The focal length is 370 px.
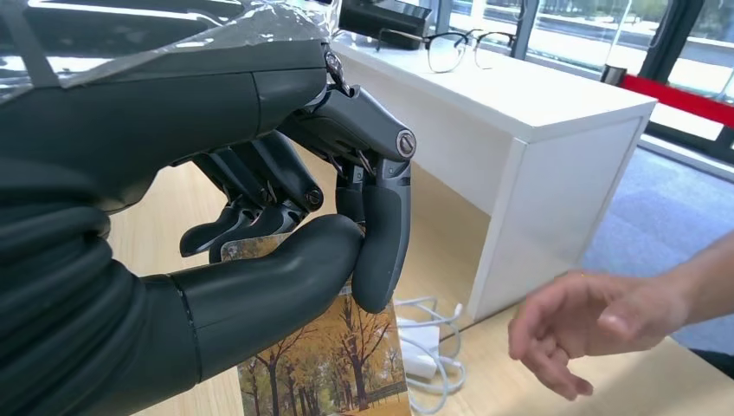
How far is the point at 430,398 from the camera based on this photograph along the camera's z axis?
1.165 feet

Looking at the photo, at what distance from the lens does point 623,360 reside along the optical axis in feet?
1.34

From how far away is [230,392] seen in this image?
1.135 feet

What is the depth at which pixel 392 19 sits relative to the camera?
19.44 inches
